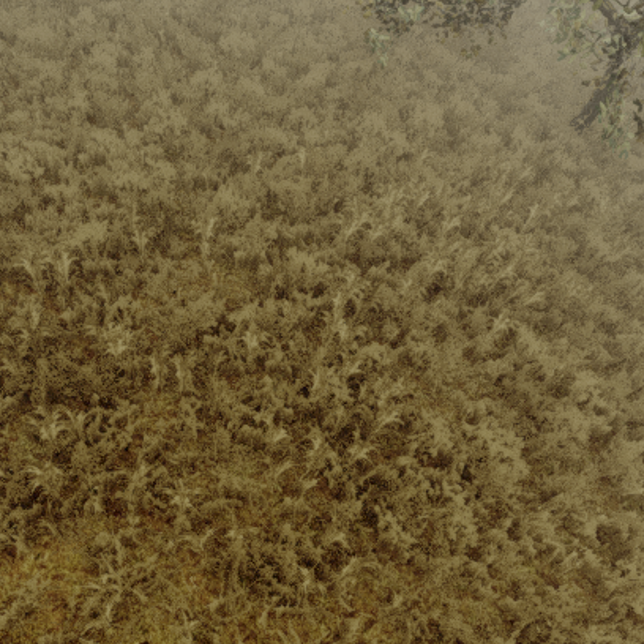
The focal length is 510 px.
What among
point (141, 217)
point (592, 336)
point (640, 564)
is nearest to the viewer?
point (640, 564)

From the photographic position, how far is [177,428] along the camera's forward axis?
18.0 feet

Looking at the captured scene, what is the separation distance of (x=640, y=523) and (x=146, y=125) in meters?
9.30

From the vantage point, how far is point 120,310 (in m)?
6.73

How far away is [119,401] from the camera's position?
5608mm

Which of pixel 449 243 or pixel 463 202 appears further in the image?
pixel 463 202

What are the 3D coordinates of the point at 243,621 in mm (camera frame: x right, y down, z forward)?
(-785, 3002, 4695)

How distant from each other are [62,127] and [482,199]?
7000 mm

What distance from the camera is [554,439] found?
646 cm

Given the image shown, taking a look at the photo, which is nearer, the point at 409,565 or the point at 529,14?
the point at 409,565

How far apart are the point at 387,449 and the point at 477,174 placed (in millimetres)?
6192

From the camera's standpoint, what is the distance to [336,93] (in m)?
11.0

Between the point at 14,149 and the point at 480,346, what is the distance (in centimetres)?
755

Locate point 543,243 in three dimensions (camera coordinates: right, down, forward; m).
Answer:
(3.84, -1.30, 9.66)

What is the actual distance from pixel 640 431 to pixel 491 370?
2.11m

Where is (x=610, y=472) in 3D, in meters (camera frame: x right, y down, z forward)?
(3.63, 1.97, 6.73)

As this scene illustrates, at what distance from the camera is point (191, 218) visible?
7960mm

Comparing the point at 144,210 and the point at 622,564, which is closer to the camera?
the point at 622,564

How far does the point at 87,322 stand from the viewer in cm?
609

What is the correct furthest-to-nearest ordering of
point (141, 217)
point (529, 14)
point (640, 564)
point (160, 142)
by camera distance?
point (529, 14) > point (160, 142) > point (141, 217) > point (640, 564)

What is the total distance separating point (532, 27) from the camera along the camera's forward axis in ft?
50.8

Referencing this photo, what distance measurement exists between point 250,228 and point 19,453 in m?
4.43

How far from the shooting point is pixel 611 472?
6814 mm
